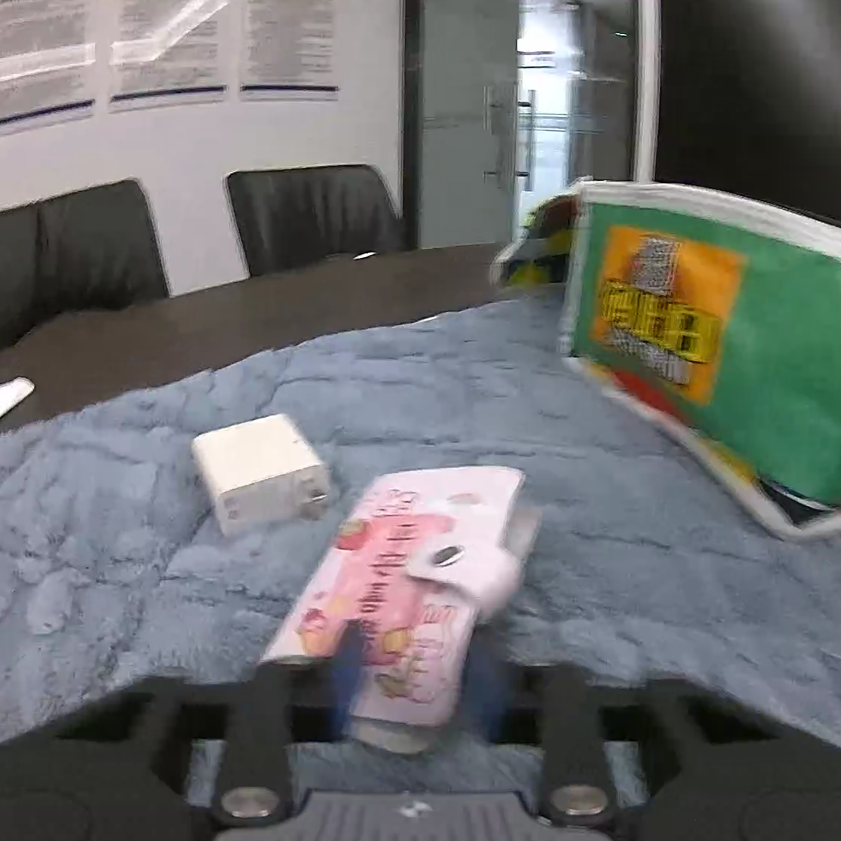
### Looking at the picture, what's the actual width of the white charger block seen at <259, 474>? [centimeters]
4.9 cm

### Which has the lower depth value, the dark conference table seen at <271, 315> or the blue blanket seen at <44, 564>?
The blue blanket

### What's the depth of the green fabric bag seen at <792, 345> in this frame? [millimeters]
204 mm

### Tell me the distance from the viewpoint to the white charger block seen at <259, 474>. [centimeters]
22.1 cm

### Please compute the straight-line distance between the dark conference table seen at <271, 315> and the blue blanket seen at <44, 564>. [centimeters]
42.1 cm

